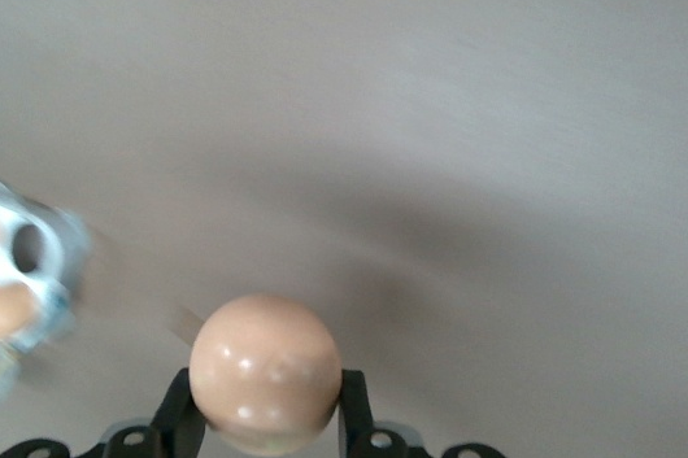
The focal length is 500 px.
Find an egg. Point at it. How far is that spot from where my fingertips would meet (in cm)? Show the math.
Where the fingertips would meet: at (273, 398), depth ≈ 16.4 cm
Egg: at (264, 374), depth ≈ 12.9 cm
Forward = object depth - fingertip depth = 12.9 - 16.4 = -3.5 cm
Right of the fingertips ≈ 0.0 cm
Down from the fingertips ≈ -1.9 cm
Total distance = √(forward² + right² + down²) = √((-3.5)² + 0.0² + (-1.9)²) = 4.0 cm
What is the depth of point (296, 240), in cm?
33.1
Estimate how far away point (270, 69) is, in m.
0.323
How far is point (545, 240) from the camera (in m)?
0.290
